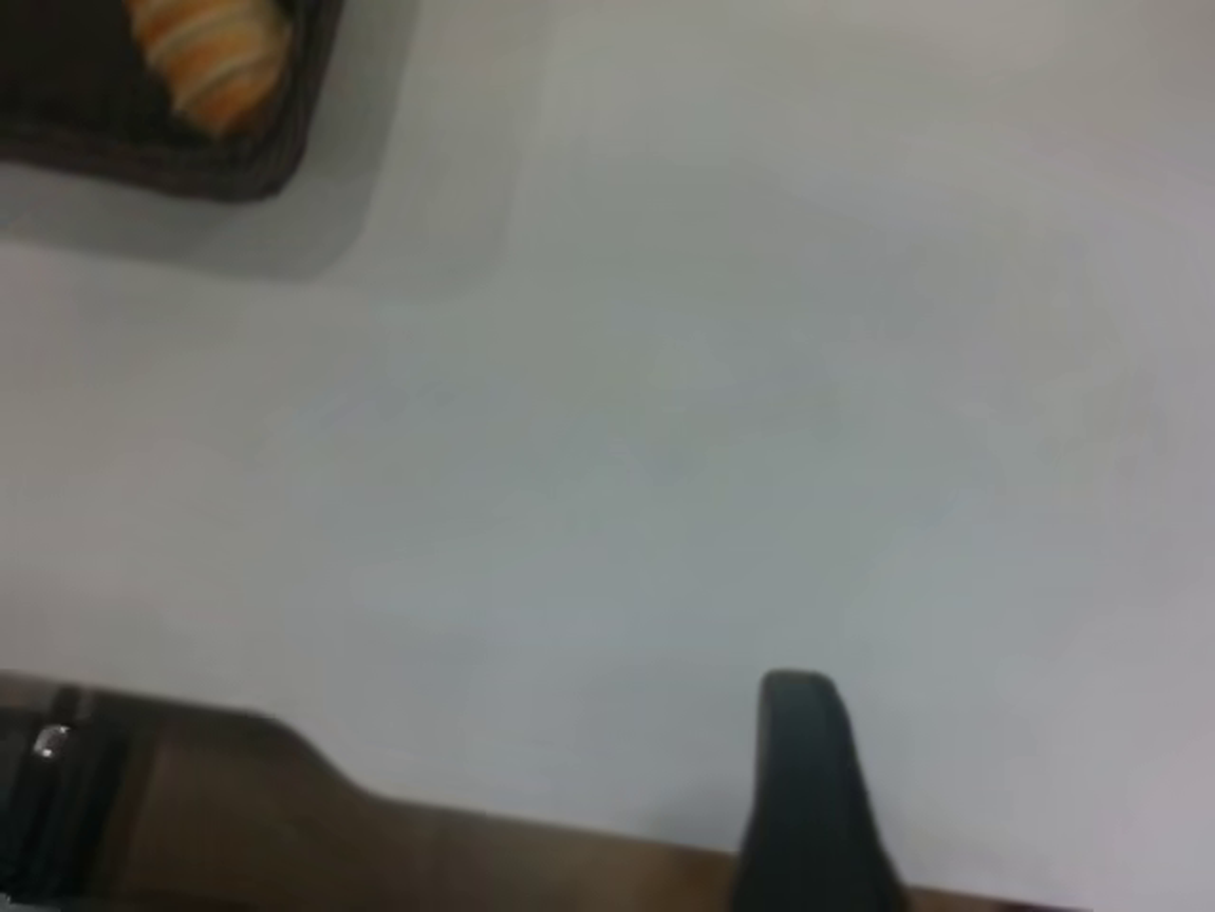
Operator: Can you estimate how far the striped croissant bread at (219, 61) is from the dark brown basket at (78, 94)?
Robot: approx. 0.098 m
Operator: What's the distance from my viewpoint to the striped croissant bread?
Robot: approx. 0.487 m
